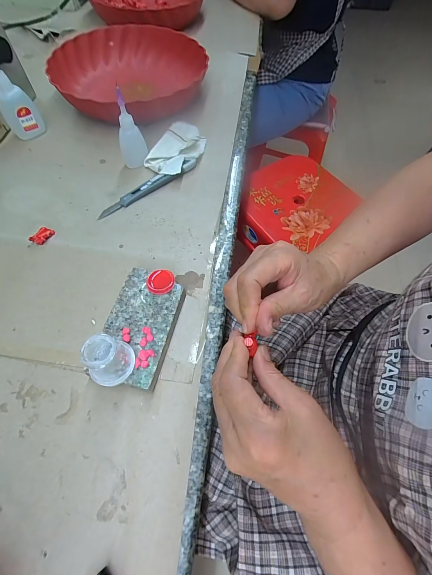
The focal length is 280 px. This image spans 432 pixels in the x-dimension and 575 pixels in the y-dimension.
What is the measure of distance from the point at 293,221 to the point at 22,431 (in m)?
0.627

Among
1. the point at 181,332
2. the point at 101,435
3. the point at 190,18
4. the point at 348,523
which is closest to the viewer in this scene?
the point at 348,523

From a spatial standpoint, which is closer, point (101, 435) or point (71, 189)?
point (101, 435)

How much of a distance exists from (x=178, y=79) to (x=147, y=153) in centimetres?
22.4

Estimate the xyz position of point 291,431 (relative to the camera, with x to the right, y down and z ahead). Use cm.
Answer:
(4.6, 8.8, 16.9)

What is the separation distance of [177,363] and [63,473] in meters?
0.120

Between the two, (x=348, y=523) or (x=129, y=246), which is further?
(x=129, y=246)

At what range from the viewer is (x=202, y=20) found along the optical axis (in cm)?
61.8

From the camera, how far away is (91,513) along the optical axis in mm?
207

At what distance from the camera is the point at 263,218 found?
2.198ft

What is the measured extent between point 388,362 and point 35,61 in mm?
774

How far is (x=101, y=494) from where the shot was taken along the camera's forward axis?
0.213 metres

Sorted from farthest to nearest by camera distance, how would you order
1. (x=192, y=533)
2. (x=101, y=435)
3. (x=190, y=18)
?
(x=190, y=18) → (x=101, y=435) → (x=192, y=533)

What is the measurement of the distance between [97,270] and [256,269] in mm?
184

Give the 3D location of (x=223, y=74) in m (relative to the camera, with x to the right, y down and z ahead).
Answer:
(0.013, -0.392, 0.510)

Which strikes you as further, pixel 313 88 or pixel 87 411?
pixel 313 88

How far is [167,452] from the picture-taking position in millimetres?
227

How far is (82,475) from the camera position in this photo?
0.717 feet

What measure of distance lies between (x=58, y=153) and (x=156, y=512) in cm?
45.3

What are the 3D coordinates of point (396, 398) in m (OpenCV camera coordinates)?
(0.131, 0.081, 0.201)

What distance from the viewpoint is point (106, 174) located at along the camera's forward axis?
15.17 inches

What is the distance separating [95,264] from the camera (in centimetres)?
30.9

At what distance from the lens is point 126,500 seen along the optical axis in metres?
0.211
